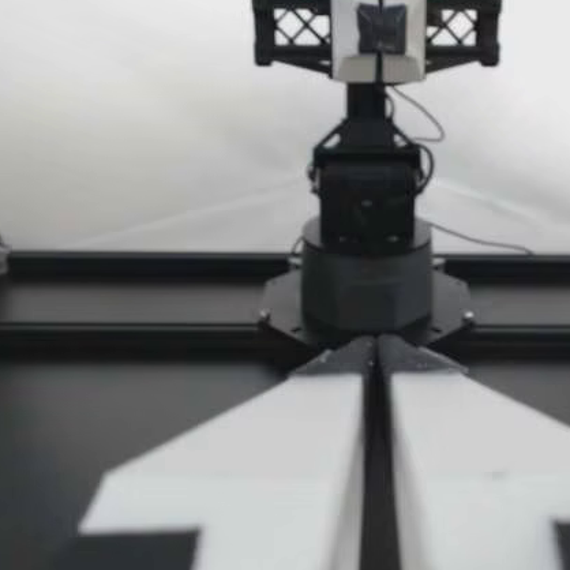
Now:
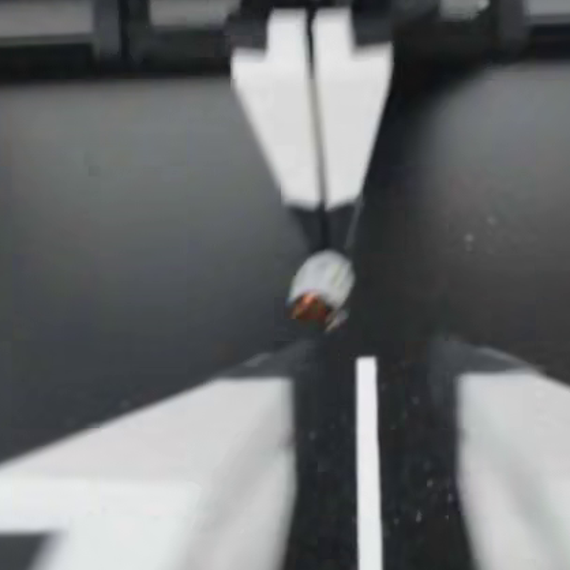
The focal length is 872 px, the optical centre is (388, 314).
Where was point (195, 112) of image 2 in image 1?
[221, 395]
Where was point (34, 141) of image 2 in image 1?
[81, 414]
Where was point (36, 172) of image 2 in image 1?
[80, 443]
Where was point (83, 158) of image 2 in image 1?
[122, 432]
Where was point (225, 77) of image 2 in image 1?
[248, 365]
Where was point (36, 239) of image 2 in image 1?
[77, 504]
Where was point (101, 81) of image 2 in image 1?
[141, 363]
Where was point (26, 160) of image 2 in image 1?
[72, 431]
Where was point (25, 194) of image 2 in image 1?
[70, 462]
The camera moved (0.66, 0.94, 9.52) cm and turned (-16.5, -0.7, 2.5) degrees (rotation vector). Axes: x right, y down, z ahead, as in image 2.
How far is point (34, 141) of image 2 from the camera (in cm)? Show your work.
Match in image 1: (81, 414)
Lens distortion: small
Corrected for the turn = (81, 414) rotated by (16.5, 0.7, -2.5) degrees = (90, 174)
Disparity in x = 90 − 34 = 56 px
Pixels from centre = 90 − 388 = -298 px
Depth = (focal length × move right − pixels from centre × move ahead) / disparity = (872 × 0.66 − (-298) × 9.52) / 56 = (575.52 − (-2836.96)) / 56 = 3412.48 / 56 = 60.9 cm
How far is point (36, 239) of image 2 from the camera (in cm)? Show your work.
Match in image 1: (77, 504)
Lens distortion: small
Corrected for the turn = (77, 504) rotated by (16.5, 0.7, -2.5) degrees = (99, 262)
Disparity in x = 99 − 36 = 63 px
Pixels from centre = 99 − 388 = -289 px
Depth = (focal length × move right − pixels from centre × move ahead) / disparity = (872 × 0.66 − (-289) × 9.52) / 63 = (575.52 − (-2751.28)) / 63 = 3326.8 / 63 = 52.8 cm
